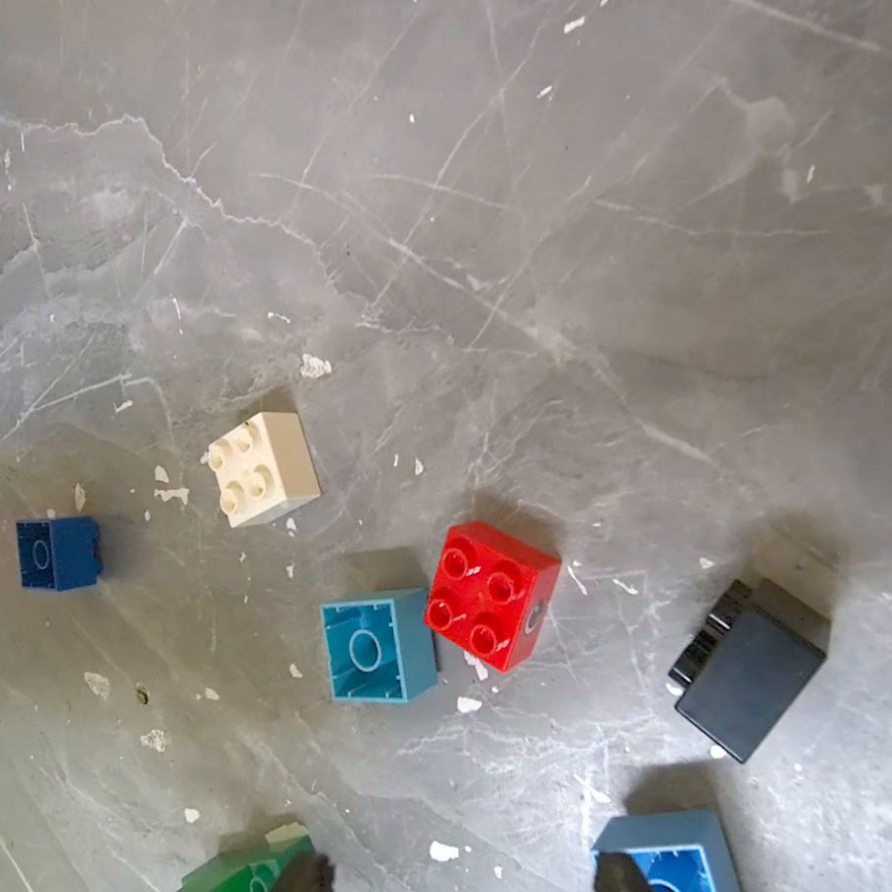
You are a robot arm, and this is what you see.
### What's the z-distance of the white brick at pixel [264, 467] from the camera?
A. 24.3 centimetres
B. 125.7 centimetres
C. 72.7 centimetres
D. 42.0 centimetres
A

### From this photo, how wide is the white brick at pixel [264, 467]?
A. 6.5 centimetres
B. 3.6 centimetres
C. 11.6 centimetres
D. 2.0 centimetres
B

